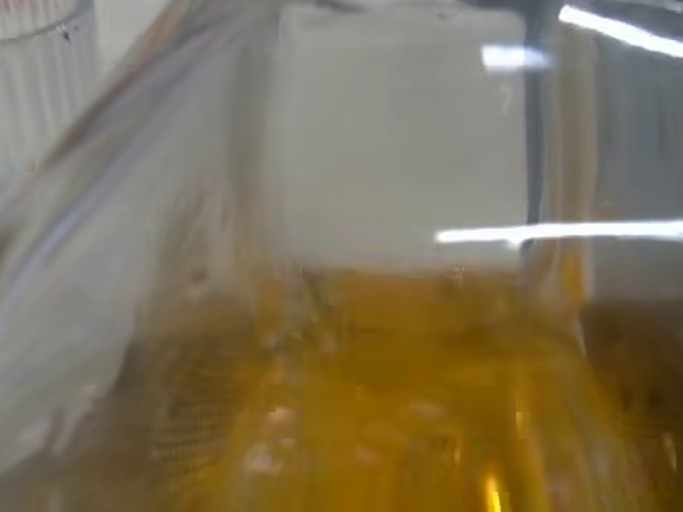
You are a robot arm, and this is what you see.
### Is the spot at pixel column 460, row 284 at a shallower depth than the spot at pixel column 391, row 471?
no

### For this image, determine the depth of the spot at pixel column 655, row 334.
The depth is 10.9 cm.

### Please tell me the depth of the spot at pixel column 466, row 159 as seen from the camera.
14.8 cm, roughly.

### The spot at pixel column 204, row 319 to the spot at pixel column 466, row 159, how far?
Close to 7.6 cm.

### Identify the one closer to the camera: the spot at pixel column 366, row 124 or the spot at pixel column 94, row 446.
It's the spot at pixel column 94, row 446.

